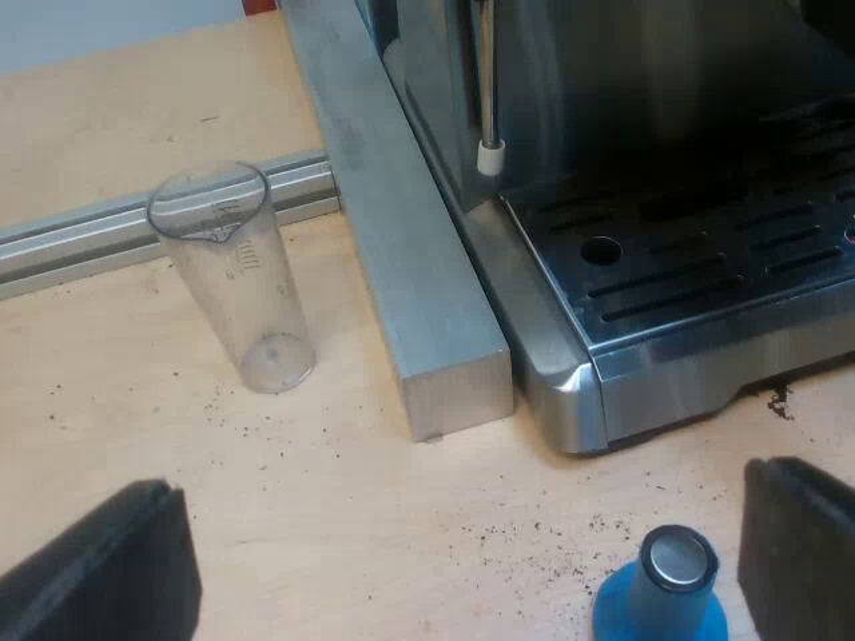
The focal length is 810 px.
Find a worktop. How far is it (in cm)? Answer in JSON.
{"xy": [334, 534], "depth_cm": 36.7}
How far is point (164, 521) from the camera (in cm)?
10.9
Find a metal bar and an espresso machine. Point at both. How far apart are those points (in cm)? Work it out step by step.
Metal bar: at (401, 254), depth ≈ 40.5 cm
Espresso machine: at (695, 267), depth ≈ 37.3 cm
Offset across the image ≈ 13.6 cm
Depth offset = 40.5 - 37.3 = 3.2 cm
Total distance = sqrt(offset across the image^2 + depth offset^2) = sqrt(13.6^2 + 3.2^2) = 14.0 cm
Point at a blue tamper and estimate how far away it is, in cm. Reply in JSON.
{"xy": [664, 594], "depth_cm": 26.7}
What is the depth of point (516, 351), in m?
0.367
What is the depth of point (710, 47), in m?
0.390
